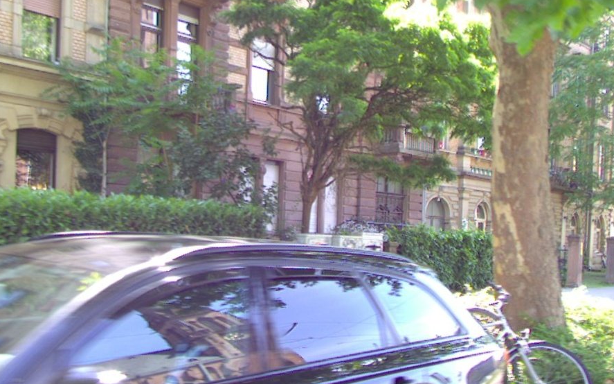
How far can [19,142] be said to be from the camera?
15666mm

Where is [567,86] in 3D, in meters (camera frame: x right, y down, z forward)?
(13.04, -5.01, 37.80)

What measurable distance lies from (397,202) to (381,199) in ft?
3.74

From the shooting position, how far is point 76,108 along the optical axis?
53.8 ft

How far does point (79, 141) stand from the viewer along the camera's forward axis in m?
16.5

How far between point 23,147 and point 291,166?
914 centimetres

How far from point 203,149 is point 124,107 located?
276cm

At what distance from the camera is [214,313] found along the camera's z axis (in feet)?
13.3

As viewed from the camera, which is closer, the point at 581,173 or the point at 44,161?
the point at 44,161

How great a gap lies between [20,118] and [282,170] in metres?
9.17

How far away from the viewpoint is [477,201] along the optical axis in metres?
31.3

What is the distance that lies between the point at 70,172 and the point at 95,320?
13.7 metres

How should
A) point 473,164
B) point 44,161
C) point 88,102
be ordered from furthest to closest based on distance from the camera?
point 473,164 > point 44,161 > point 88,102

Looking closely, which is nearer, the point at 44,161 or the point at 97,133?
the point at 97,133

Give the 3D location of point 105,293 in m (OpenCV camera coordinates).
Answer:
(-0.66, 0.32, 2.17)

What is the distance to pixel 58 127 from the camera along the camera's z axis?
16.1 meters

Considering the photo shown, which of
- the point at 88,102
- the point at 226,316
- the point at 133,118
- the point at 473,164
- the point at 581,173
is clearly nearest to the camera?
the point at 226,316

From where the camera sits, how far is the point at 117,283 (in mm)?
2219

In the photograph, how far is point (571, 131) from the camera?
33404 millimetres

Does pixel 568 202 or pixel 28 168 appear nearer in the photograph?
pixel 28 168

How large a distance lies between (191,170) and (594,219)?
34.3m

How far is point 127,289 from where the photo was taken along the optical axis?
2.19 m

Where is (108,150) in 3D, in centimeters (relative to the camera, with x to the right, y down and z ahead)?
(-502, -104, 1696)
